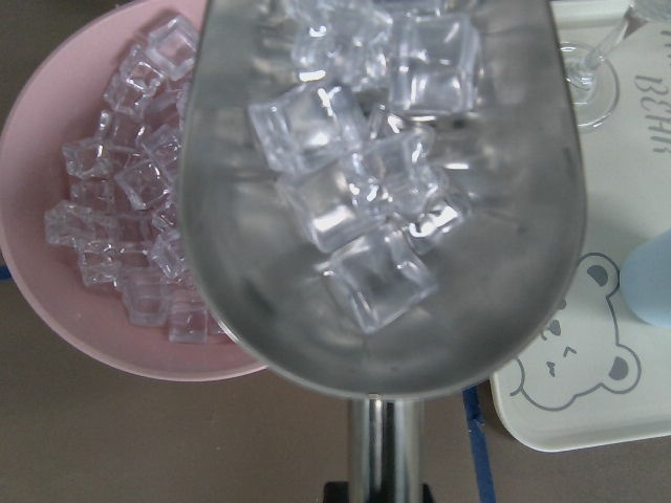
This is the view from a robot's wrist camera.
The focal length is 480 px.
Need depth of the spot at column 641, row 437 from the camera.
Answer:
305 mm
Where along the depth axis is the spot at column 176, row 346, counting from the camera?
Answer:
250 mm
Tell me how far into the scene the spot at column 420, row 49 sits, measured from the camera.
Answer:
147 mm
